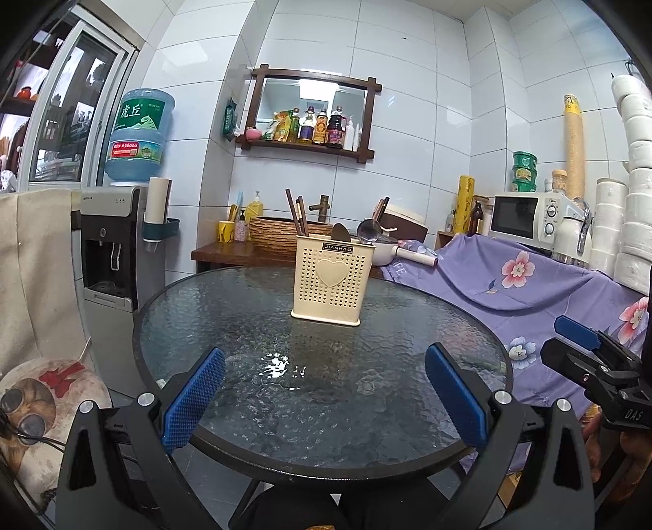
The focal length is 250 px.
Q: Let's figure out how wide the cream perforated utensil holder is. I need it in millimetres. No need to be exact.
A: 131 millimeters
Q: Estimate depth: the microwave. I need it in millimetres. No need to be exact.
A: 832 millimeters
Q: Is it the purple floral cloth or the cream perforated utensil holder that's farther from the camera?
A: the purple floral cloth
